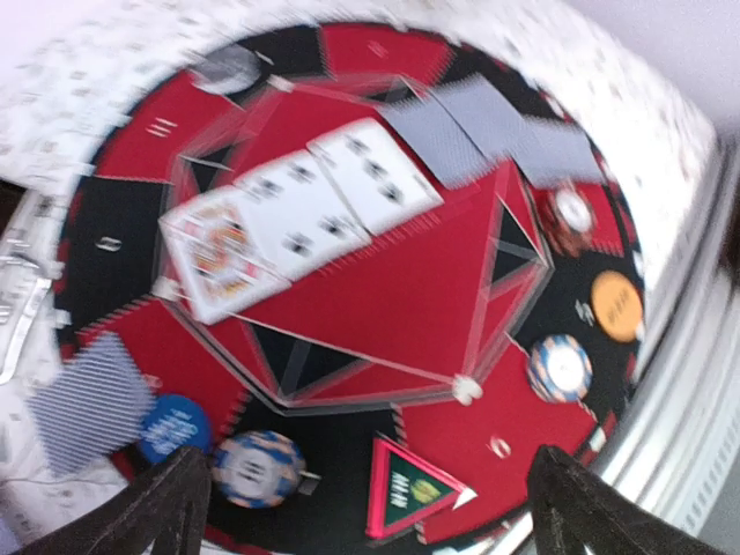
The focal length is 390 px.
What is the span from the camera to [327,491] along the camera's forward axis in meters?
0.20

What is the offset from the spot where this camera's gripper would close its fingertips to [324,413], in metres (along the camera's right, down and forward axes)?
(-0.025, 0.031, 0.127)

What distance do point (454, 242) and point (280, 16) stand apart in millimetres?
323

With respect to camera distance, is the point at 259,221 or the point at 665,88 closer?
the point at 259,221

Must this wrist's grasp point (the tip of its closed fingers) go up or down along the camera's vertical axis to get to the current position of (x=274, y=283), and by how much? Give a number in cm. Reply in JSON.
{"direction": "up", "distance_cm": 4.5}

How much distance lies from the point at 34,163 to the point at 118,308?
20.5cm

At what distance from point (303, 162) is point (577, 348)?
234mm

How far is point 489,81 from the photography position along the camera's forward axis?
0.34 metres

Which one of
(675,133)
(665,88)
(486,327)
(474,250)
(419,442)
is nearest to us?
(419,442)

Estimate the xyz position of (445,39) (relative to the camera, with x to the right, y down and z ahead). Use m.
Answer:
(0.084, -0.248, 0.366)

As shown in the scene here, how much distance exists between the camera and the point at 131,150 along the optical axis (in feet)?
0.93

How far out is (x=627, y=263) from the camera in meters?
0.28

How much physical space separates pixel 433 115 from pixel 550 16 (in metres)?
0.32

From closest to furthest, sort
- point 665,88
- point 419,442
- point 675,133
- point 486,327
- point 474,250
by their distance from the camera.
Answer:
point 419,442 → point 486,327 → point 474,250 → point 675,133 → point 665,88

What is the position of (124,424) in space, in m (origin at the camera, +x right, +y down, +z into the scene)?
(-0.150, 0.094, 0.200)

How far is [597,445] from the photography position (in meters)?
0.22

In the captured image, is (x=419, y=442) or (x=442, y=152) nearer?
(x=419, y=442)

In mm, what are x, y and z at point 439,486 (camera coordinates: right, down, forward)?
(43, 126, 207)

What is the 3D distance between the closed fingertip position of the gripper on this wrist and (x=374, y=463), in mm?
131

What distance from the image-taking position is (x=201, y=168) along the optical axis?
27.9 cm

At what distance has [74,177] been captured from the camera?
0.892 feet

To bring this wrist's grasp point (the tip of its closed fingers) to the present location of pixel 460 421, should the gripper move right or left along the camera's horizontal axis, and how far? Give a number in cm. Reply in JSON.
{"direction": "right", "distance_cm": 5.6}

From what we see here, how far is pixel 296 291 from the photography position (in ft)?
0.81

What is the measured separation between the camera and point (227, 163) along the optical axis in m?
0.28

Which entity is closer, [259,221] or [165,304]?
[165,304]

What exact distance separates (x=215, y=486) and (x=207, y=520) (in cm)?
2.3

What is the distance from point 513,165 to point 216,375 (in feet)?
0.89
